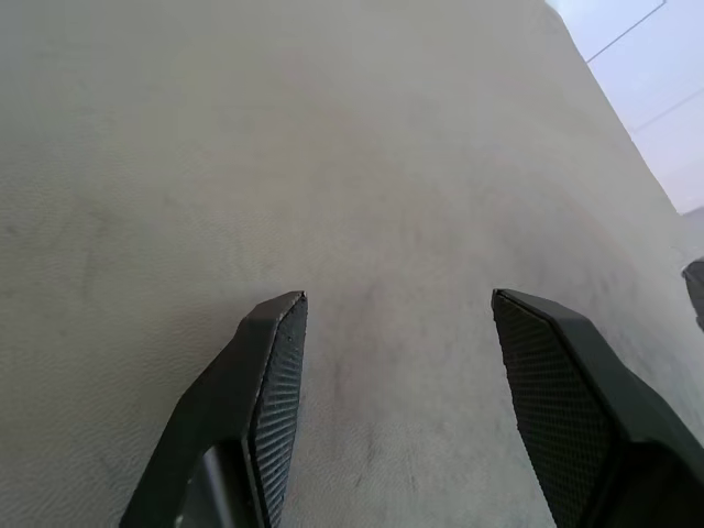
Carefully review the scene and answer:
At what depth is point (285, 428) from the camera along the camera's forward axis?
0.077 m

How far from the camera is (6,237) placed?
0.088 m

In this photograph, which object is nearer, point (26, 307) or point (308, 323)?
point (26, 307)

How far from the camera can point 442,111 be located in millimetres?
235

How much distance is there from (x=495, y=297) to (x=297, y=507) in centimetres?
6.4

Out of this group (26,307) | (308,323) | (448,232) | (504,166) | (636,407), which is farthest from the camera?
(504,166)

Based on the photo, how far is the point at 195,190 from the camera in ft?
0.385

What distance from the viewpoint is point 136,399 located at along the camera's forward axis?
87 millimetres

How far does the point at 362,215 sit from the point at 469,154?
104mm

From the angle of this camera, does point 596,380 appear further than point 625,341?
No

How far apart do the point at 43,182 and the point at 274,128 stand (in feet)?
0.234

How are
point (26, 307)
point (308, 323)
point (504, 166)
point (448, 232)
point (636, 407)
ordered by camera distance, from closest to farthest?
point (636, 407)
point (26, 307)
point (308, 323)
point (448, 232)
point (504, 166)

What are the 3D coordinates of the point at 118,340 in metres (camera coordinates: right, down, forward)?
(-0.050, 0.016, 0.091)

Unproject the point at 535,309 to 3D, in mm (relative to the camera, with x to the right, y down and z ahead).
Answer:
(34, 8, 82)

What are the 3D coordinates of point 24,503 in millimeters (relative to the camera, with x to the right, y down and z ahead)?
(-55, 40, 71)

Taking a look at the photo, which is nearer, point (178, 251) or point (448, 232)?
point (178, 251)

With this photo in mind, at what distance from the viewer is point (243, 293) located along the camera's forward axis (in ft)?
0.367

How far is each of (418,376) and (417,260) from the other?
0.148ft

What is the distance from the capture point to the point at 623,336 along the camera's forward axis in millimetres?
232

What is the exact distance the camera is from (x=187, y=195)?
0.116 metres

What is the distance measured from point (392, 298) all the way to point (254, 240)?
4.9cm

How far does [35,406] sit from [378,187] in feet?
0.408

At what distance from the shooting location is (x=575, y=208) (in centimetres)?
29.0
